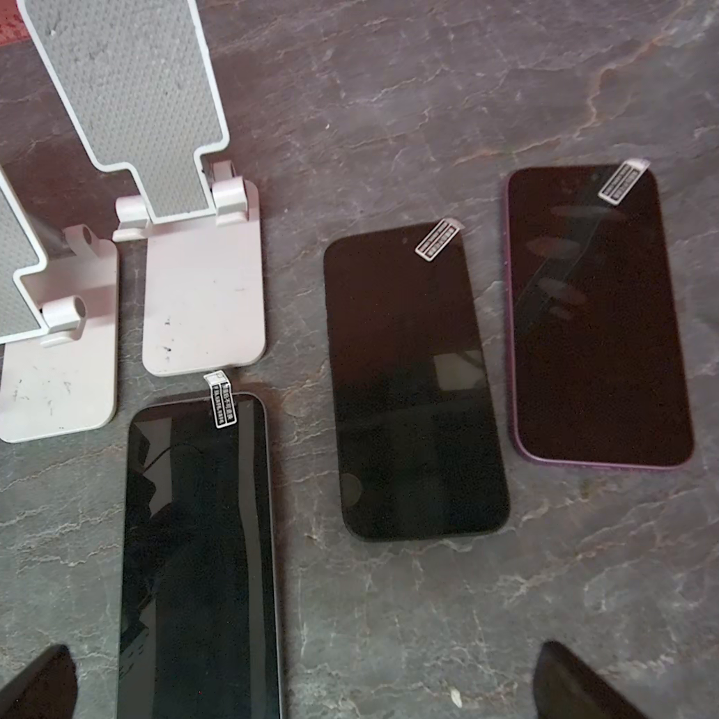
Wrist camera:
- left or right from the gripper to the purple-edged phone at (599, 318): Right.
- left or right from the gripper to the pale-edged phone at (201, 579): Left.
- left or right from the gripper to the black phone at (418, 383): Right.
- the purple-edged phone at (599, 318) vertical alignment error from the gripper axis, hand camera: Up: 0.9 inches.
- fingertip approach distance the pale-edged phone at (201, 579): 3.6 inches.
- the purple-edged phone at (599, 318) offset from the gripper tips along pointing direction: 5.8 inches.
